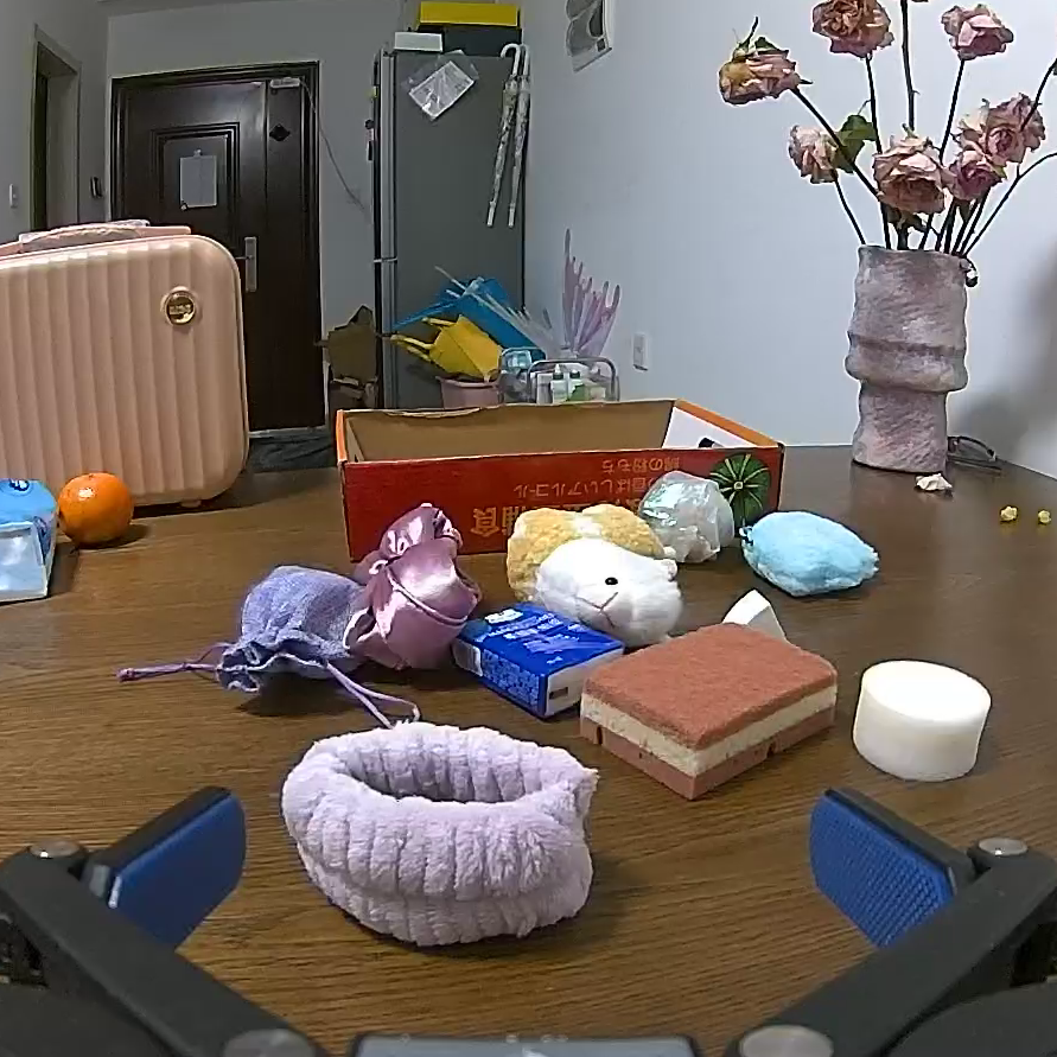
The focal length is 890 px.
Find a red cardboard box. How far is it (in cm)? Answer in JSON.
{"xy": [485, 463], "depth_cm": 59.5}
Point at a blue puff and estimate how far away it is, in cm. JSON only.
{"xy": [808, 553], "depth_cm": 53.7}
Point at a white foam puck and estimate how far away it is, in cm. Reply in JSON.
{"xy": [921, 714], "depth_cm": 34.0}
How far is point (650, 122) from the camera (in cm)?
196.4
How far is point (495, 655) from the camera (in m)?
0.415
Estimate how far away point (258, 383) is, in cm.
480.0
